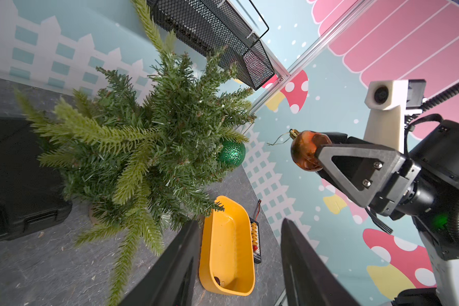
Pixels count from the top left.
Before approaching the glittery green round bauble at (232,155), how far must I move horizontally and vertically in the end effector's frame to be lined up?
left by 6 millimeters, then down by 43 millimeters
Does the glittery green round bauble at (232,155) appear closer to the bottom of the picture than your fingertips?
no
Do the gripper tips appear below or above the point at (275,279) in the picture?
above
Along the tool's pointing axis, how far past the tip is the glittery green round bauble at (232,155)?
174 millimeters
